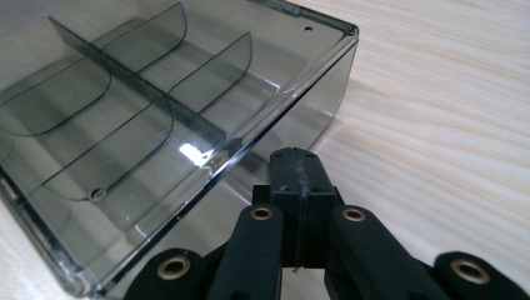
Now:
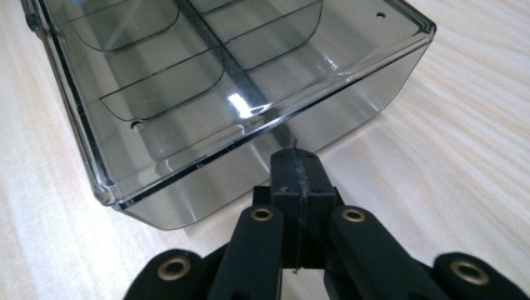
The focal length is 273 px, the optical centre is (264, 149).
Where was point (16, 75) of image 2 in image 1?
out of view
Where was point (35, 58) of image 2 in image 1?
out of view
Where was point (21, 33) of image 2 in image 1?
out of view
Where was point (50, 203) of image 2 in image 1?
out of view
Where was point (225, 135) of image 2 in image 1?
moved
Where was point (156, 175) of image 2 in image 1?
moved
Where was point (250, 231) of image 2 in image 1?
on the gripper
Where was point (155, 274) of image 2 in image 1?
on the gripper
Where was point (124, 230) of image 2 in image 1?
out of view
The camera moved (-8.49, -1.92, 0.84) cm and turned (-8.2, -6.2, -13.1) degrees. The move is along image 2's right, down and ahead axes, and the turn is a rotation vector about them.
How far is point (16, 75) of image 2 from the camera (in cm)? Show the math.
In image 1: out of view, so can't triangulate
Estimated depth ≈ 16.2 cm
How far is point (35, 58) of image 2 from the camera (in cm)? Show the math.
In image 1: out of view, so can't triangulate
Estimated depth ≈ 16.8 cm
